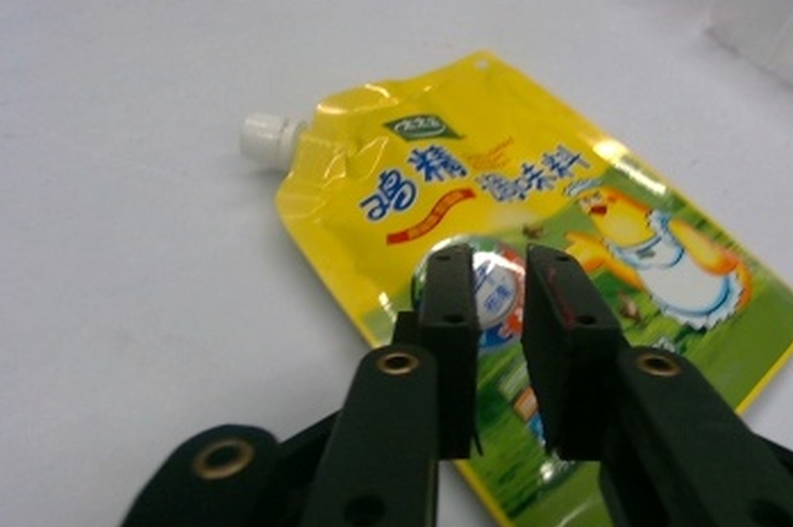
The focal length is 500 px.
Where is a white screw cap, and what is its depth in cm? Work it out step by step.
Pixel: (271, 132)
Endpoints: (241, 133), (294, 146)
Size in pixels = sqrt((294 - 241)^2 + (146 - 133)^2) = 55 px
Actual size: about 2.3 cm
Depth = focal length * actual size / size in pixels = 500 * 2.3 / 55 = 20.9 cm
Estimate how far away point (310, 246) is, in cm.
17.7
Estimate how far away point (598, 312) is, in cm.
8.1
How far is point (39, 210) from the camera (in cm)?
19.4
